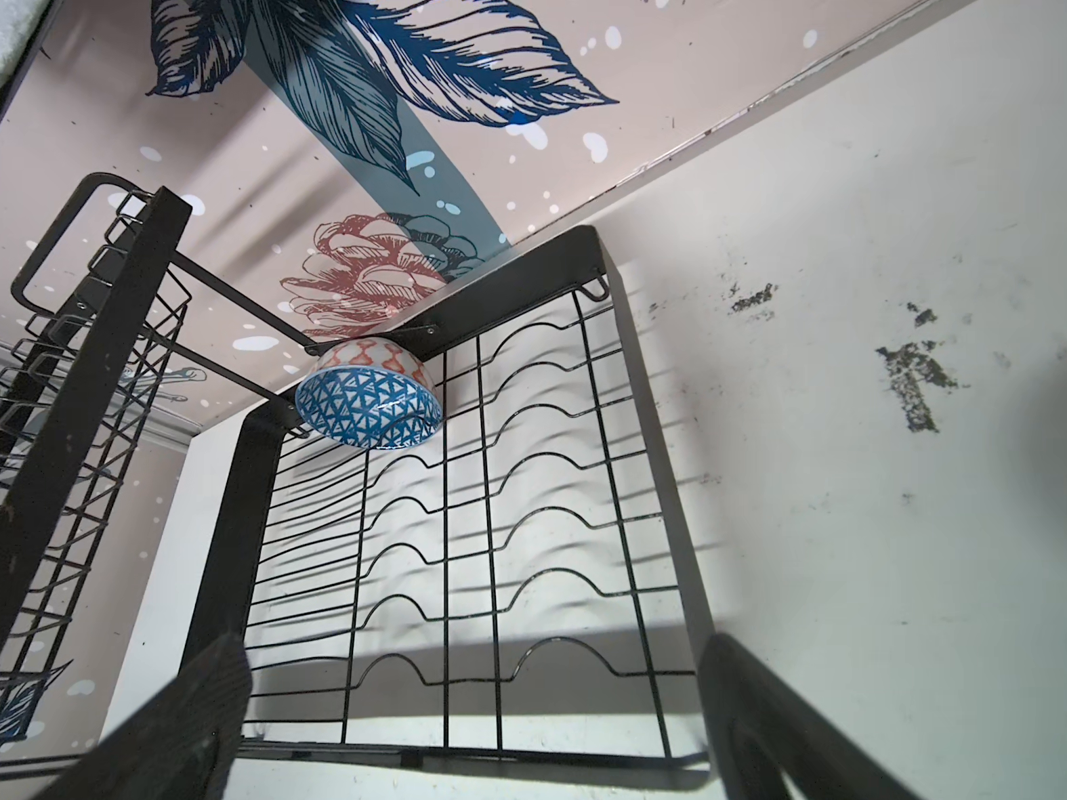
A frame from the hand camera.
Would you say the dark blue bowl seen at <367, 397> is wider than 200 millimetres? no
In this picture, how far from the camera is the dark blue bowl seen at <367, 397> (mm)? Roughly 374 millimetres.
